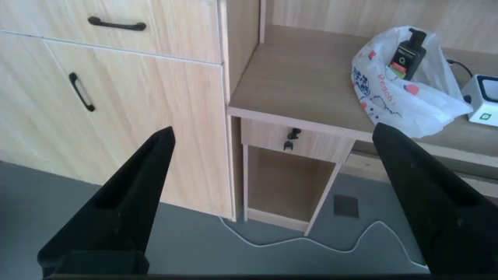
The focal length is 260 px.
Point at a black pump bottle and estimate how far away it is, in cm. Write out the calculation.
Pixel: (406, 54)
Endpoints: (397, 47), (421, 60)
Span in the image = √((421 - 397)² + (60 - 47)²) = 27 px
True span ≈ 6.0 cm
Depth = focal length · true span / span in the image = 260 · 6.0 / 27 = 57.8 cm
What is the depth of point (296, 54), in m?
0.69
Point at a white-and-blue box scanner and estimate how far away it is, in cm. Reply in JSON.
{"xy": [484, 92], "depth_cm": 53.8}
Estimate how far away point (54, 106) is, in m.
0.71
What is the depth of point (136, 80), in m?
0.57
